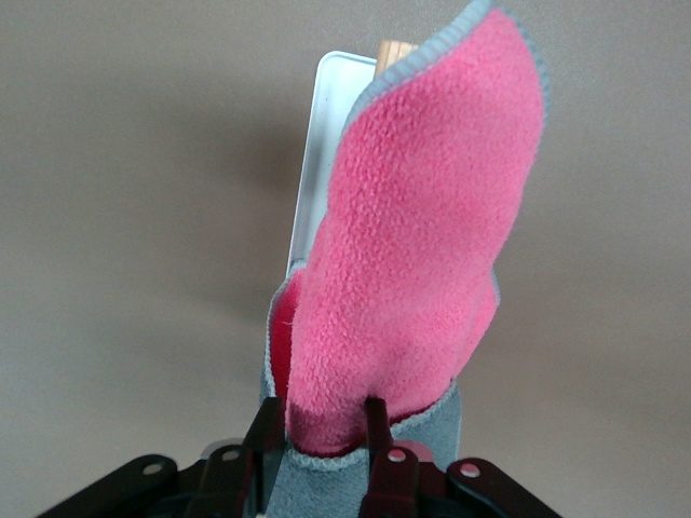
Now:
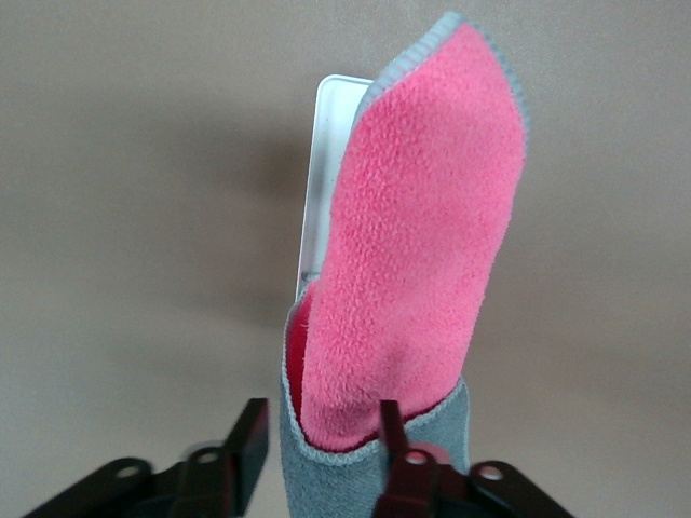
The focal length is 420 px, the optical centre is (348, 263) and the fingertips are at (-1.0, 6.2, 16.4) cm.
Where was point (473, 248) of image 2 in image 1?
[490, 248]
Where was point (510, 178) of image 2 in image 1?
[525, 175]
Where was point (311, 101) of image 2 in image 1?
[311, 79]
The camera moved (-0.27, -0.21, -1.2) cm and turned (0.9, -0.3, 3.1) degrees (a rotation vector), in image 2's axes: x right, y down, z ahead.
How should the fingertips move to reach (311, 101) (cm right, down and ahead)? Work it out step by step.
Same point in image 1: (311, 79)
Lens distortion: small
Without the rotation = (311, 79) rotated by (-0.9, 0.3, -3.1) degrees = (304, 89)
Shift in y = 89 - 101 = -12 px
Pixels from centre = 89 - 263 = -174 px
Depth = (focal length × move down - pixels from centre × move ahead) / shift = (420 × (-0.21) - (-174) × (-1.2)) / (-12) = (-88.2 - 208.8) / (-12) = -297 / (-12) = 24.8 cm
Right of the camera = (x - centre x) × depth / focal length = (311 - 348) × 24.8 / 420 = -2.2 cm
Down from the camera = (y - centre y) × depth / focal length = (101 - 263) × 24.8 / 420 = -9.6 cm
From the fingertips = (right, down, depth) - fingertips = (-2.2, -9.6, 24.8) - (-1.0, 6.2, 16.4) = (-1.2, -15.8, 8.4) cm
Is that point where the fingertips would close? no
